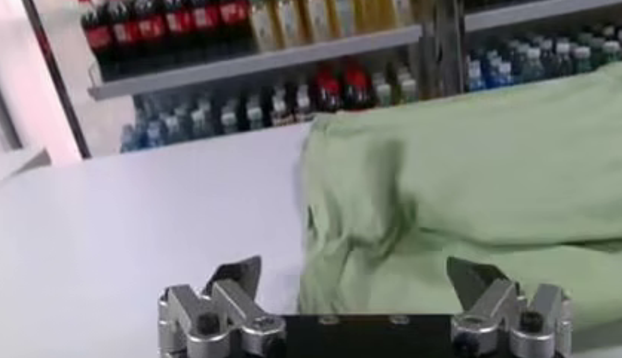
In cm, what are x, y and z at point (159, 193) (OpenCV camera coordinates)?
(-13.2, 1.2, 43.1)

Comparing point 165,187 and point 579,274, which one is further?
point 165,187

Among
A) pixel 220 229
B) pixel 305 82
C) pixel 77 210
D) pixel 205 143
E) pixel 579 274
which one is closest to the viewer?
pixel 579 274

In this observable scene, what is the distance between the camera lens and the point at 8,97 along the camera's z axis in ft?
6.652

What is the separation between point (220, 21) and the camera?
49.10 inches

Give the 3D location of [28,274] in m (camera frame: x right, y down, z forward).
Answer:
(-0.198, 0.066, 0.352)

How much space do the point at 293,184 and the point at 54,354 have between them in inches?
7.87

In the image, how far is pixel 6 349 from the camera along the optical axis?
28.4 cm

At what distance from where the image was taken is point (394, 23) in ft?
4.096

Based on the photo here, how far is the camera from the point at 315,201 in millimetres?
356

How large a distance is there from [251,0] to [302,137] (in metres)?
0.859

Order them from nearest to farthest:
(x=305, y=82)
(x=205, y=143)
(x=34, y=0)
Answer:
(x=205, y=143)
(x=34, y=0)
(x=305, y=82)

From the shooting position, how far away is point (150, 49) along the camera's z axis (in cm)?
127.7

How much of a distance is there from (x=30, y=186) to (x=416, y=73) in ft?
3.718

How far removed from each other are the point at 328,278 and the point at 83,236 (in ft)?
0.688

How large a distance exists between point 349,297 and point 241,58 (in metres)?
1.064

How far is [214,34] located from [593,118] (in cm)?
104.4

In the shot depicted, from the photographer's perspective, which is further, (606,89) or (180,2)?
(180,2)

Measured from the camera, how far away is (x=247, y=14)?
1.242 meters

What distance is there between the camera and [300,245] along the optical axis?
324 millimetres

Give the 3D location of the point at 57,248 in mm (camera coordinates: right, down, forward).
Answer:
(-192, 52, 377)

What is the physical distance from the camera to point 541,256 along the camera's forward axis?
10.86 inches

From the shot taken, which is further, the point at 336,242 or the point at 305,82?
the point at 305,82
